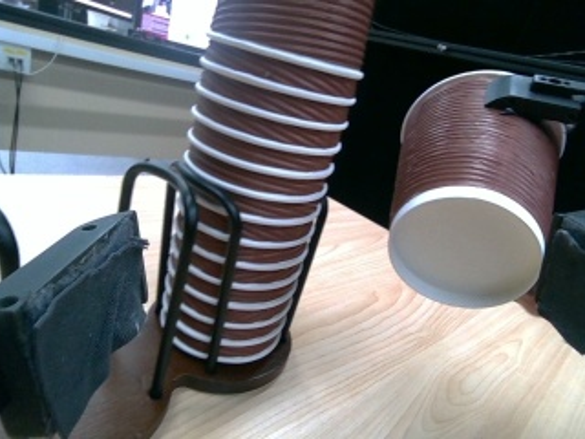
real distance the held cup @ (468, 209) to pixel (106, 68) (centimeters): 158
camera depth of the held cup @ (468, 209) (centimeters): 15
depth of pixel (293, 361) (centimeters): 30
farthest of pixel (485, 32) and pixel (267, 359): pixel (485, 32)
